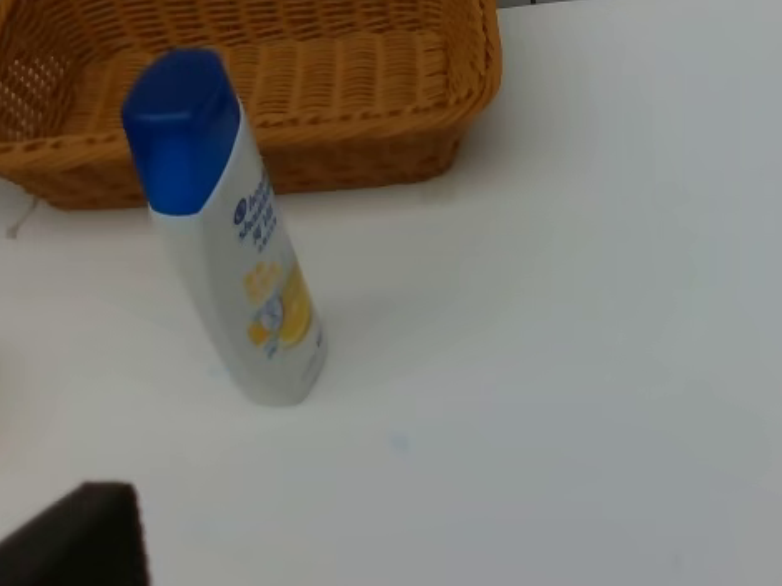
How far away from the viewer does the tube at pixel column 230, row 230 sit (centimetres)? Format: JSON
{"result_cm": 38.8}
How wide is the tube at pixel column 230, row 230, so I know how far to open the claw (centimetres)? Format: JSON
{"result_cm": 4.6}
